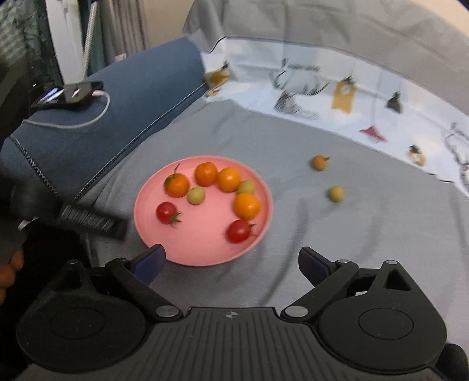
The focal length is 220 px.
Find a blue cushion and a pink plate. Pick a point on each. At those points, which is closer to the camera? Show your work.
Blue cushion: at (117, 100), depth ≈ 33.1 cm
Pink plate: at (202, 252), depth ≈ 28.2 cm
Comparison: 28.2 < 33.1
Answer: pink plate
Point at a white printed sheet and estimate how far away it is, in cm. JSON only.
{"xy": [322, 88], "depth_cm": 53.5}
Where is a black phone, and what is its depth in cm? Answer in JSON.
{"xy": [70, 94], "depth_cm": 27.2}
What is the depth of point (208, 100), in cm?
55.7
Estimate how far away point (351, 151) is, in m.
0.43
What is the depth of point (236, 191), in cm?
34.6
